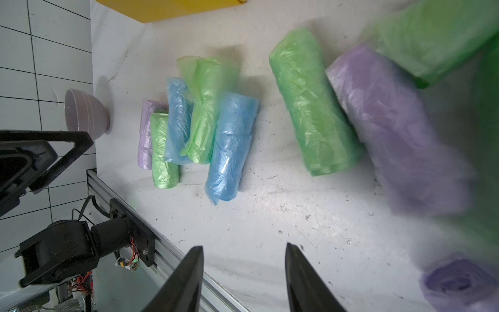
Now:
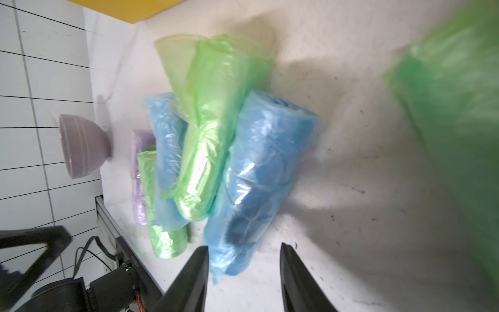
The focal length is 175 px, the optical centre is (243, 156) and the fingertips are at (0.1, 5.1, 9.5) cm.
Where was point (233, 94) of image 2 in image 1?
[220, 86]
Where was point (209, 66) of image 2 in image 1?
[207, 71]
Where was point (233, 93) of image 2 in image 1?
[220, 86]
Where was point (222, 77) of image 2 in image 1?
[214, 77]
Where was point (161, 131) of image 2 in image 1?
[175, 102]
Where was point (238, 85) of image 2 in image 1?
[222, 82]
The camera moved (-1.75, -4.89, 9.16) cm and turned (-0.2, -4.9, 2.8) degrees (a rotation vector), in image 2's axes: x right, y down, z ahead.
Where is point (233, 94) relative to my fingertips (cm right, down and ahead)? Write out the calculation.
Match in image 1: (220, 86)
Lens distortion: small, but non-square pixels can throw off triangulation
Depth ~ 8.9 cm
Right of the camera ~ -0.5 cm
Down from the camera ~ -2.9 cm
From the fingertips = (right, down, depth) - fingertips = (-0.5, -2.9, 8.9) - (0.1, 5.1, 9.5) = (-0.6, -8.0, -0.6) cm
Between the fingers? no
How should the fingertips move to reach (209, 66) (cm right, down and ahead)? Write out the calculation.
Match in image 1: (207, 71)
Lens distortion: small
Without the rotation = (207, 71) rotated by (0.2, 4.9, -2.8) degrees = (218, 73)
Disparity in x = 218 - 209 = 9 px, too small to triangulate
Depth ~ 9.0 cm
Right of the camera ~ -1.8 cm
Down from the camera ~ -4.3 cm
From the fingertips = (right, down, depth) - fingertips = (-1.8, -4.3, 9.0) - (0.1, 5.1, 9.5) = (-1.9, -9.4, -0.5) cm
Between the fingers? no
